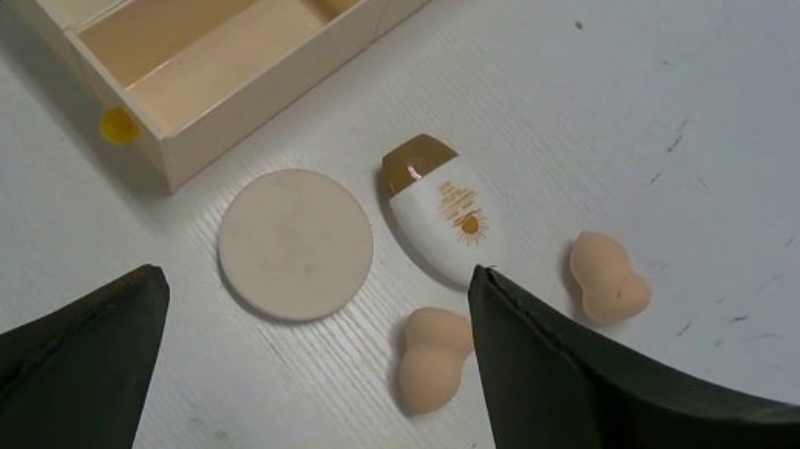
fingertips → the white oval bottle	8.4in
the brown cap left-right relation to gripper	right
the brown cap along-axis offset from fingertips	6.9in
